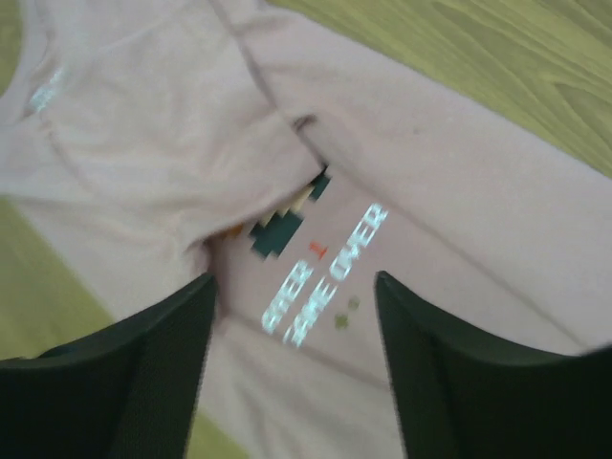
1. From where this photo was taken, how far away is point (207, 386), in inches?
around 10.8 inches
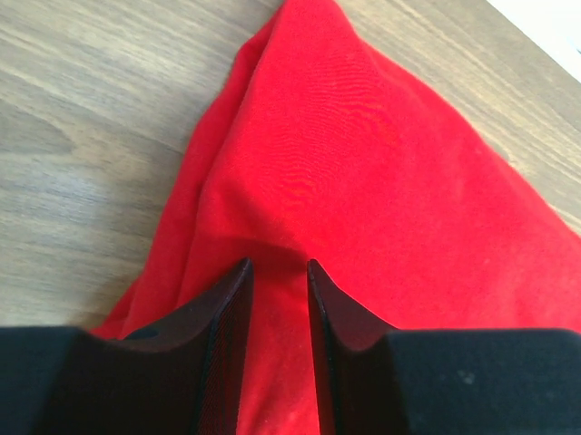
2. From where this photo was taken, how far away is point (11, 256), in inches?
around 5.0 inches
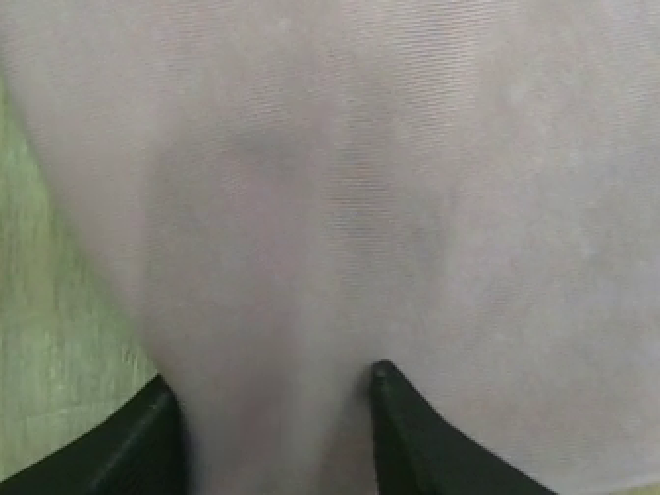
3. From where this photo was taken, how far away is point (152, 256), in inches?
around 5.5 inches
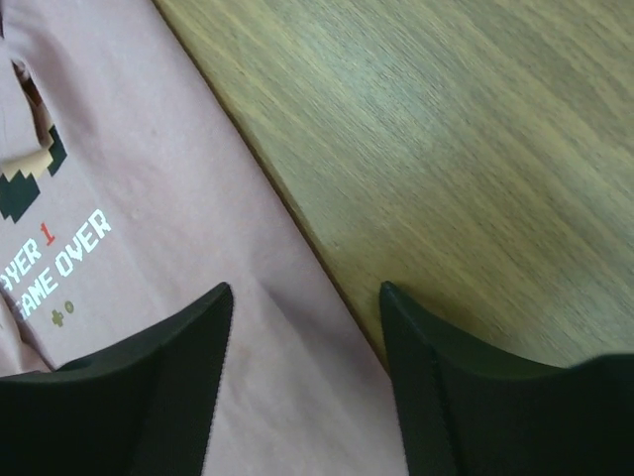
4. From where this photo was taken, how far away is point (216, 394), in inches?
around 5.1 inches
